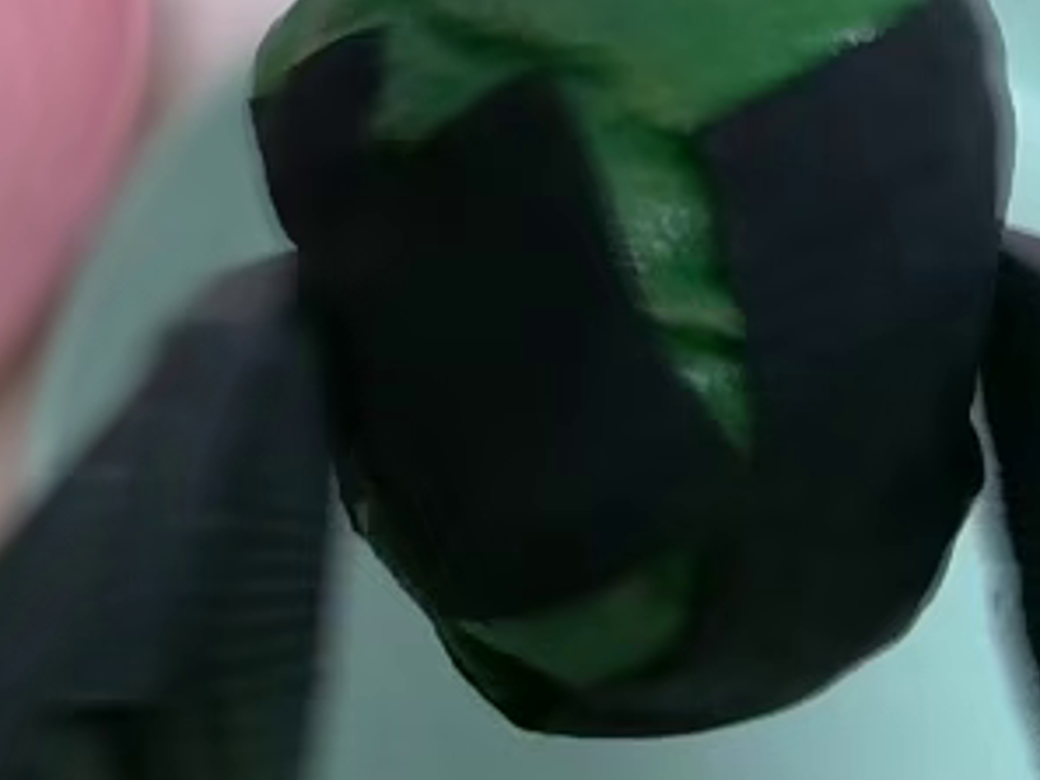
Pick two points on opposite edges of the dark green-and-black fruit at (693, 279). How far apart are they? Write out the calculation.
Actual span ≈ 4.3 cm
Edge pixels: (327, 368), (1001, 205)
Span in the image = √((1001 − 327)² + (368 − 205)²) = 693 px
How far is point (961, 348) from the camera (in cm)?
8.4
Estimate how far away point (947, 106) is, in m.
0.08
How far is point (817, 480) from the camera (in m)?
0.08
